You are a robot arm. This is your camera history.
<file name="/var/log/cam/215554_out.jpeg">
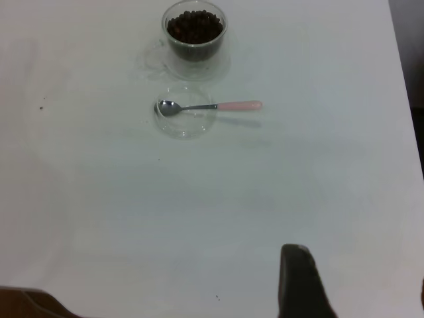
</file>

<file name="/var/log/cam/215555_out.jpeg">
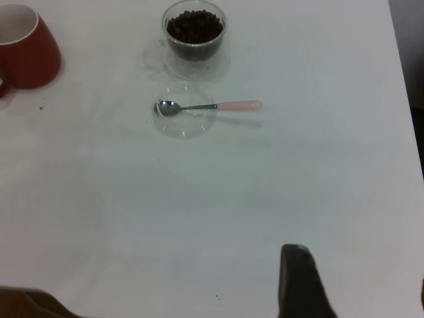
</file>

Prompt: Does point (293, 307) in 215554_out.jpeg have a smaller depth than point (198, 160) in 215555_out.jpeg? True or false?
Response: true

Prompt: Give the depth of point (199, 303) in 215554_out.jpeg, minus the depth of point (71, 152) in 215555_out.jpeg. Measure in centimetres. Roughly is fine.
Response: -9cm

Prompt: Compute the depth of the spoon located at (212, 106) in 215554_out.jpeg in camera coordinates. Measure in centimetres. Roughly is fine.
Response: 57cm

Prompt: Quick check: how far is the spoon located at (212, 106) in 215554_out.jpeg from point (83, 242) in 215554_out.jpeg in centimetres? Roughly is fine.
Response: 25cm

